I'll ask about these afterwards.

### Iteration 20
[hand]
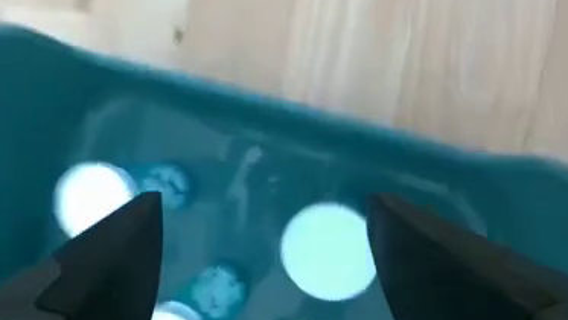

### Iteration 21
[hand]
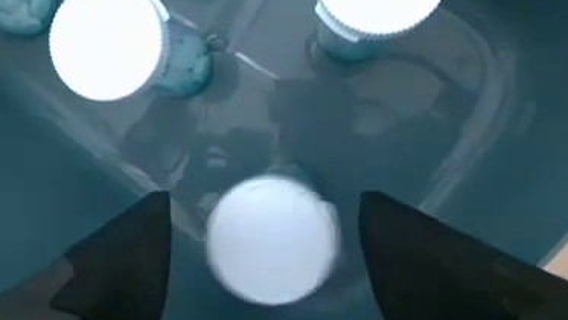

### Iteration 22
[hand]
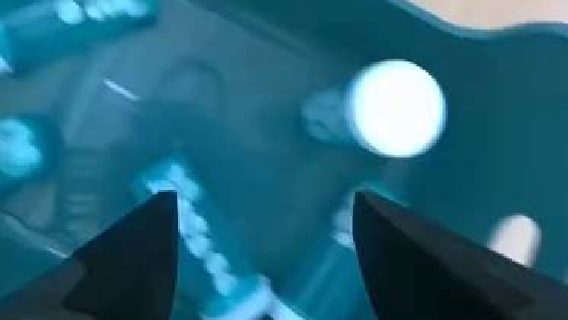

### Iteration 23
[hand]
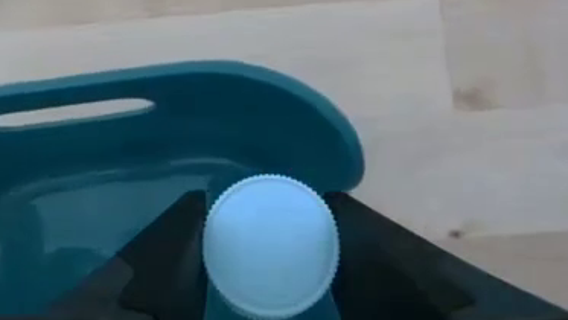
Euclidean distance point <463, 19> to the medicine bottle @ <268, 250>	14.5cm
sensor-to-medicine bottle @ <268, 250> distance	9.4cm
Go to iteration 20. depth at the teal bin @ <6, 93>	16.3cm
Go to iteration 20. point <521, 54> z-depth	18.9cm
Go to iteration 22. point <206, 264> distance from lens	17.7cm
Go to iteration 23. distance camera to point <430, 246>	8.1cm
